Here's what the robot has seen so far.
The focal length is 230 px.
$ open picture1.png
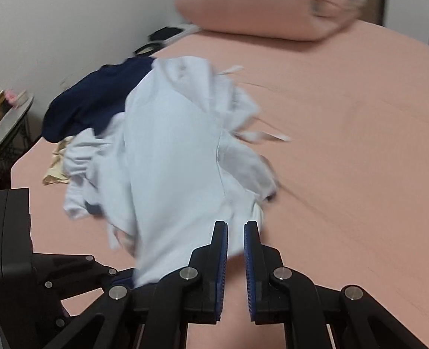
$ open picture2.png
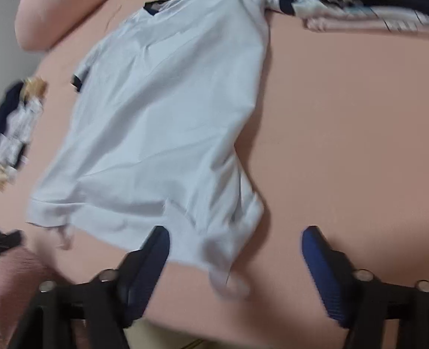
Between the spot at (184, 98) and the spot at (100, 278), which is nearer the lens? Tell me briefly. That's the spot at (100, 278).
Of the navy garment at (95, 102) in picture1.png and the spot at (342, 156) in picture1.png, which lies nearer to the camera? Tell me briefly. Closer: the spot at (342, 156) in picture1.png
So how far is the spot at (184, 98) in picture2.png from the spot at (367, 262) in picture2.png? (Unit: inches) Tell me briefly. Approximately 8.2 inches.
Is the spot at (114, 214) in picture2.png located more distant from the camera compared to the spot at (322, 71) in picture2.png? yes
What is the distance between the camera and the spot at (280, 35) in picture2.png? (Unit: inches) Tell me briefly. Close to 8.0 inches.
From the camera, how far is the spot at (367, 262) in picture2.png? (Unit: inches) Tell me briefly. Somewhere near 4.6 inches.
